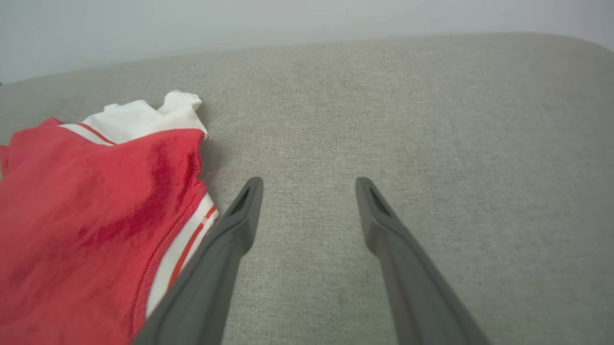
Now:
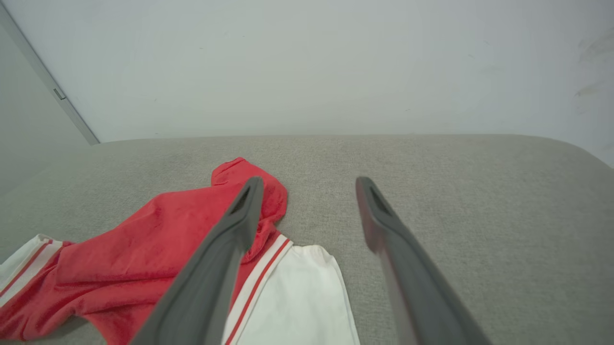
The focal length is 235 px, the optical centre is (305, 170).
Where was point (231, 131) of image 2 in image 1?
[155, 50]
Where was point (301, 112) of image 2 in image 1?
[242, 12]
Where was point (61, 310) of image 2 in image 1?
out of view
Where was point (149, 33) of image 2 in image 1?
out of view
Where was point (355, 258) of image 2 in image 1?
[303, 255]
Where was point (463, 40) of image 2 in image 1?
out of view
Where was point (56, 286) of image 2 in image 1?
out of view
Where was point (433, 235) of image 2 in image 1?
[416, 208]
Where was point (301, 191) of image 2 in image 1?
[230, 147]
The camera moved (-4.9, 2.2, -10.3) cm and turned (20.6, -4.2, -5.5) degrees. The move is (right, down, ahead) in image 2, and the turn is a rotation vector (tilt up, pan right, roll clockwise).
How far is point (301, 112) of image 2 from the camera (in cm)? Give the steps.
In image 1: (242, 12)
Lens distortion: small
Without the rotation = (242, 12) rotated by (-20.6, 4.2, 5.5) degrees = (277, 112)
Parallax in x = 277 - 301 = -24 px
Pixels from centre = 277 - 305 = -28 px
Depth = (focal length * move right - pixels from centre * move ahead) / parallax = (235 * (-4.9) - (-28) * (-10.3)) / (-24) = (-1151.5 - 288.4) / (-24) = -1439.9 / (-24) = 60.0 cm
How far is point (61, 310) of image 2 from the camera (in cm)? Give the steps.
In image 1: out of view, so can't triangulate
Depth by eye ≈ 19.9 cm
